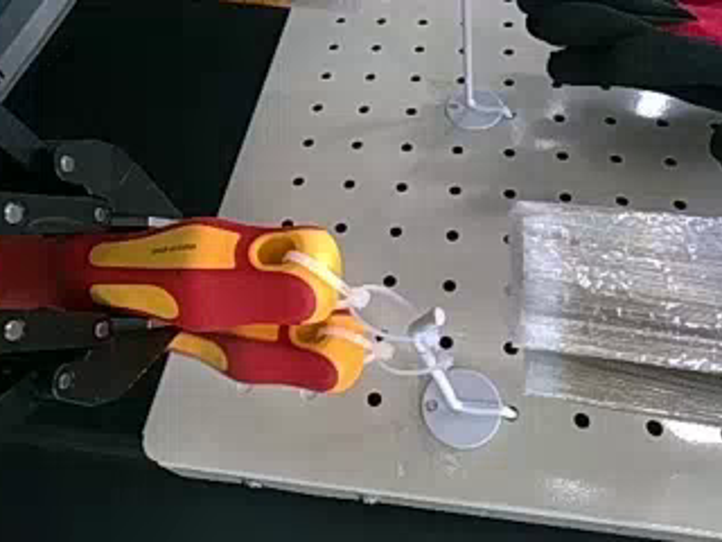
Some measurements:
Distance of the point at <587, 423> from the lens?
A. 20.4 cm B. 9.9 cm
A.
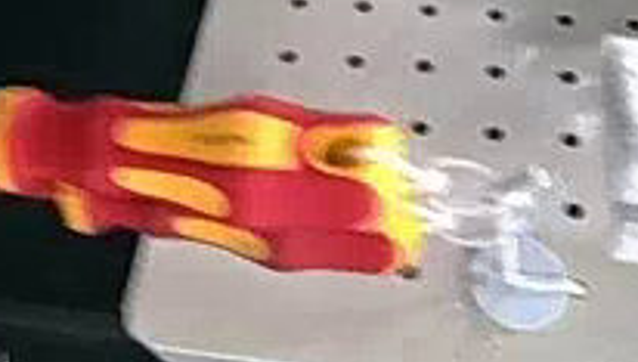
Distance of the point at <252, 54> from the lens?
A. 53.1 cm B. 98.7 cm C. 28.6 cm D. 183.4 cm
C.
